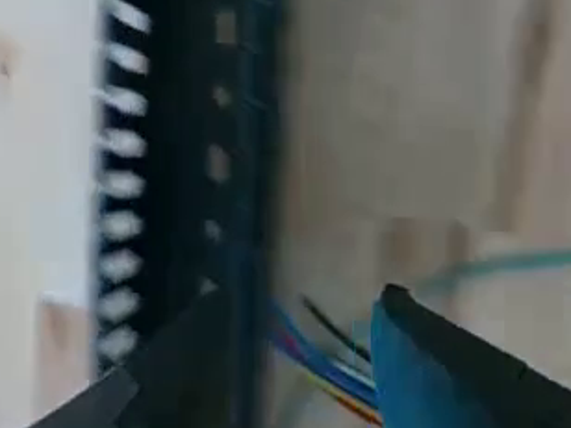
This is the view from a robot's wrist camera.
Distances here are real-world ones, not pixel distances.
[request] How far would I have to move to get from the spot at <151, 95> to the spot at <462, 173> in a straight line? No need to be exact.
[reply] around 0.12 m
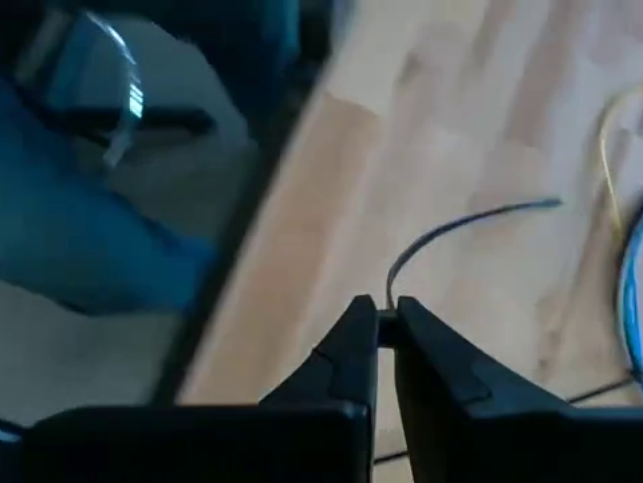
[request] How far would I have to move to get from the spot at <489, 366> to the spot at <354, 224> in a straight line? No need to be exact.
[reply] around 0.24 m
